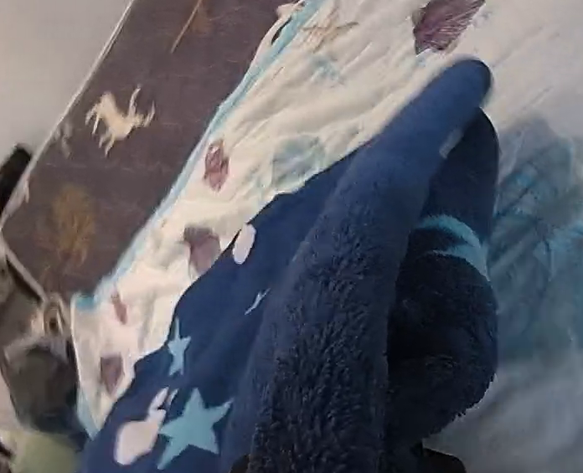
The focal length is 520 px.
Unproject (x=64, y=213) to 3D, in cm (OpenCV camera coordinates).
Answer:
(-64.8, -7.6, 138.4)

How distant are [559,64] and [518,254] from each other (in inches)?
5.30

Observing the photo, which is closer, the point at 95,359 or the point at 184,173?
the point at 184,173

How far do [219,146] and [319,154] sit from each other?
24.8cm

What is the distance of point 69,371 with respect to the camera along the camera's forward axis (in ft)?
4.21

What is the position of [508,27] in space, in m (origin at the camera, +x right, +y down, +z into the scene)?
(0.152, -0.156, 0.332)

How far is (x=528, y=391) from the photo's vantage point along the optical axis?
0.17 metres

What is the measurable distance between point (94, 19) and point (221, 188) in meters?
0.75

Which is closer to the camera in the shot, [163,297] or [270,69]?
[270,69]

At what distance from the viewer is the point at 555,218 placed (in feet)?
0.67

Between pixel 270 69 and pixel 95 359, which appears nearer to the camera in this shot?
pixel 270 69

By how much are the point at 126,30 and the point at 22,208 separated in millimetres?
646

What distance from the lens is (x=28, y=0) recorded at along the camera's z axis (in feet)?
3.91

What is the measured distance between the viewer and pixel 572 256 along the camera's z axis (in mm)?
184

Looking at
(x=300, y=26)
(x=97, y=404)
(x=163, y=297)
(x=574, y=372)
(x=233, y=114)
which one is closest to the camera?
(x=574, y=372)

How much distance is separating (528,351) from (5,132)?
1.68m

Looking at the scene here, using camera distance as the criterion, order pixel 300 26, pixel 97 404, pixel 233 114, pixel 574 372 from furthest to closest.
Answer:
pixel 97 404
pixel 233 114
pixel 300 26
pixel 574 372

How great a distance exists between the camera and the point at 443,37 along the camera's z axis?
1.878ft

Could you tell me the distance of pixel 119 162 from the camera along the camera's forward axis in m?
1.24

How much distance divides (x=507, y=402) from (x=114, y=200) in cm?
122.9

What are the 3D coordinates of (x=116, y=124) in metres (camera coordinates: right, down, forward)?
(-0.438, -0.283, 1.228)

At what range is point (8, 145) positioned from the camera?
1487 mm

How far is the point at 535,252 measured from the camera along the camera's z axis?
0.20 m
